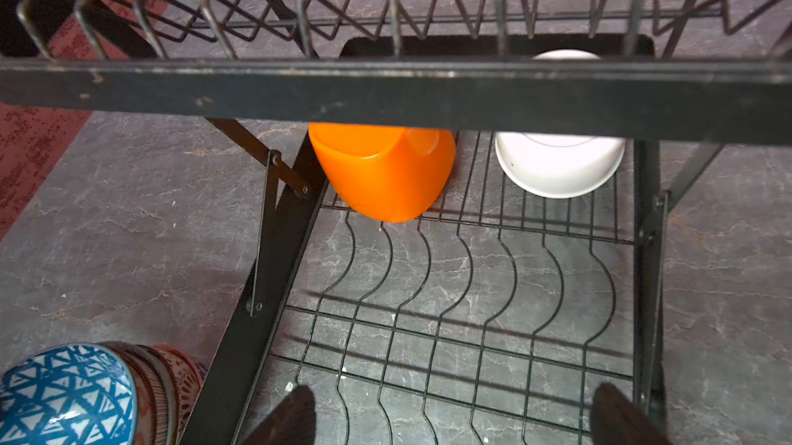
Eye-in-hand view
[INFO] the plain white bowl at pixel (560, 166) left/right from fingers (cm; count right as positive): 7.9
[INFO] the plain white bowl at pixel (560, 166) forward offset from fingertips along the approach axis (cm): 17.8
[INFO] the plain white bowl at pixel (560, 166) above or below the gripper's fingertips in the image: above
